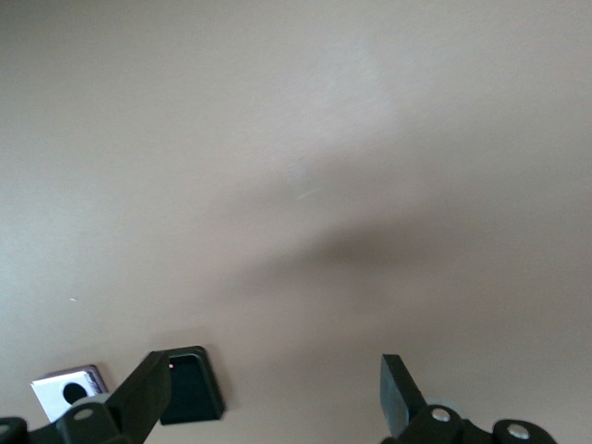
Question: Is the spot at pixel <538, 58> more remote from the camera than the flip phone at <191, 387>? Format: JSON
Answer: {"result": false}

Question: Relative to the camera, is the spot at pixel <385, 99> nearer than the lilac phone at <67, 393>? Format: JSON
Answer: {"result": true}

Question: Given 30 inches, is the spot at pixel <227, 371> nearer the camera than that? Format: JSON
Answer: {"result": true}

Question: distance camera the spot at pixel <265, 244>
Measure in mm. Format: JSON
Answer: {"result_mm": 334}

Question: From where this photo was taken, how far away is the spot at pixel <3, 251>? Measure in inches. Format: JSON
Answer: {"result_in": 14.9}

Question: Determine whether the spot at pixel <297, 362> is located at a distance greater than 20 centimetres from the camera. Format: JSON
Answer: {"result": true}

